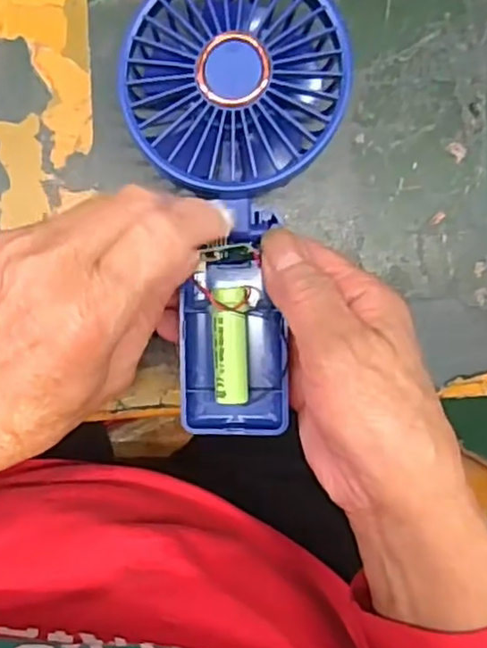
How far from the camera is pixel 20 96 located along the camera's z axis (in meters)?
0.29

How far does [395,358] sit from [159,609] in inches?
6.08

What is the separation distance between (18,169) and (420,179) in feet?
0.59

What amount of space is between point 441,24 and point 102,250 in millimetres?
193

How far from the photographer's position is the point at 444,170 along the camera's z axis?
0.32m

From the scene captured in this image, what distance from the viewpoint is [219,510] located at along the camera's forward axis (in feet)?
1.24

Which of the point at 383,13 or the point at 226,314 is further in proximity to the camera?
the point at 383,13

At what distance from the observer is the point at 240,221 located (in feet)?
0.91

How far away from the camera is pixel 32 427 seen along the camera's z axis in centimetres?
22.7

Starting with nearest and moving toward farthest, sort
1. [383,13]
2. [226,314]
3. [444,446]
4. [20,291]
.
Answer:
[20,291], [444,446], [226,314], [383,13]

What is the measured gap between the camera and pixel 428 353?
320 millimetres

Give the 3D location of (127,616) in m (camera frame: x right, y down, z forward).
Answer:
(-0.052, 0.130, 0.281)

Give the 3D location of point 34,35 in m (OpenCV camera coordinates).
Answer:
(-0.093, -0.127, 0.287)

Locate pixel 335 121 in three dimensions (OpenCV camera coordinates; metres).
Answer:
(0.033, -0.076, 0.261)

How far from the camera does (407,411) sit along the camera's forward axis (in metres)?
0.24

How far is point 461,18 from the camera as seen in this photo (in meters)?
0.31

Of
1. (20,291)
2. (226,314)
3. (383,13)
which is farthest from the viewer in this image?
(383,13)

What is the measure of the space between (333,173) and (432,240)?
0.06m

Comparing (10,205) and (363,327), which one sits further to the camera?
(10,205)

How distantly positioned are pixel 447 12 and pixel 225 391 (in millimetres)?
192

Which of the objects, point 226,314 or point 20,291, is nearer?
point 20,291

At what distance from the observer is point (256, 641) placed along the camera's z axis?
0.30m

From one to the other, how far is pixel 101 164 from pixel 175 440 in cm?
27.8
